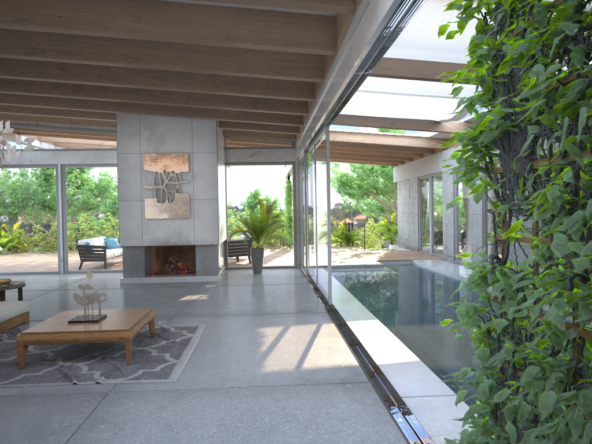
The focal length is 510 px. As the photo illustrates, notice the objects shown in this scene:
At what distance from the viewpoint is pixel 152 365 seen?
4.86m

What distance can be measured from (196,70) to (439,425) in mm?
5080

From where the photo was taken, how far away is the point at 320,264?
29.4 ft

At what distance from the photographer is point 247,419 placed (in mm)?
3579

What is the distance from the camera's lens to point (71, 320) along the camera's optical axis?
205 inches

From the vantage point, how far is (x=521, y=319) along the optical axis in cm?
160

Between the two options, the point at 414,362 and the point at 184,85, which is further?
the point at 184,85

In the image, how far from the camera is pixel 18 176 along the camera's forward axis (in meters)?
12.5

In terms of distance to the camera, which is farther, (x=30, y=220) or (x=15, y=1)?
(x=30, y=220)

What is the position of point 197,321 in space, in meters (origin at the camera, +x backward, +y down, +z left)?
(-6.80, 1.32, 1.31)

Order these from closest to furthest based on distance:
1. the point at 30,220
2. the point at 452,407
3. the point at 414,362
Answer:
the point at 452,407
the point at 414,362
the point at 30,220

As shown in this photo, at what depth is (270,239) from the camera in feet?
42.4

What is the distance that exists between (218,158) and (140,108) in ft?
6.27

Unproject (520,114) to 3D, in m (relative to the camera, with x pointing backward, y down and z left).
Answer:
(-1.57, -0.33, -0.69)

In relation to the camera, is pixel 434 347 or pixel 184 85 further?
pixel 184 85

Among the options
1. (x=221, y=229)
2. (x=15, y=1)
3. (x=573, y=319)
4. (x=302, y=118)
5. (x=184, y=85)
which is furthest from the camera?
(x=221, y=229)

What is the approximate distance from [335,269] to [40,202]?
7.47 meters

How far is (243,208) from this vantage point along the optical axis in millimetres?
12866

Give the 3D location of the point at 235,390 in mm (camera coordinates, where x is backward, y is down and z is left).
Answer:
(-4160, 1367, 490)

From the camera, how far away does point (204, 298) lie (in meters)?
8.66

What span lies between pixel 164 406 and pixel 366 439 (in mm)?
1553

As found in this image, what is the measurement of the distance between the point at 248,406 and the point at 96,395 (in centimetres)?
127

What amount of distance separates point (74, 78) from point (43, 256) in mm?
6522
